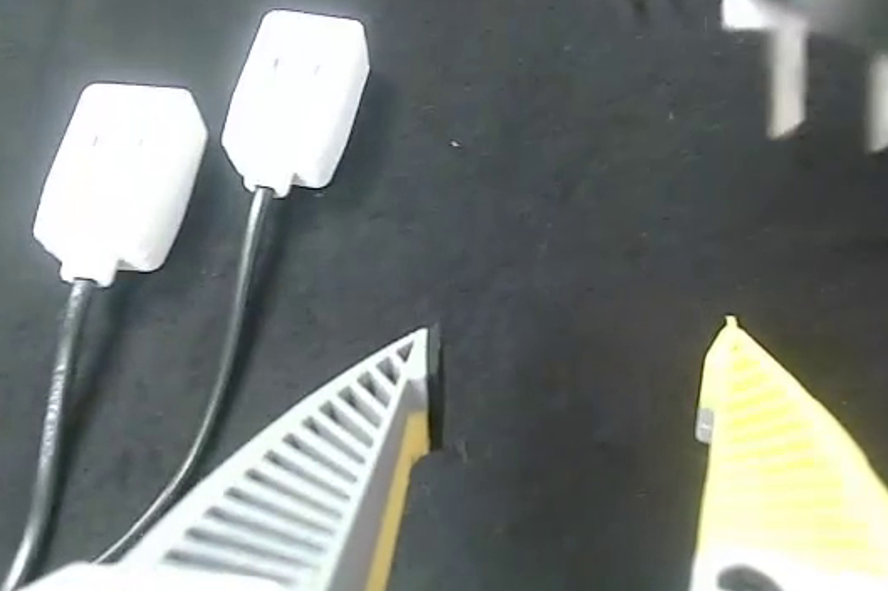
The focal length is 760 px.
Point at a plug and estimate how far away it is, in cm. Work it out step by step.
Pixel: (116, 192)
Opposite edges: (90, 279), (148, 86)
Size in the image = sqrt((148 - 90)^2 + (279 - 86)^2) = 202 px
Physical size: about 5.4 cm
Depth = focal length * physical size / size in the image = 760 * 5.4 / 202 = 20.3 cm
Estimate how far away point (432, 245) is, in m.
0.209
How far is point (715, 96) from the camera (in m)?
0.237
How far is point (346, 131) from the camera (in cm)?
21.9
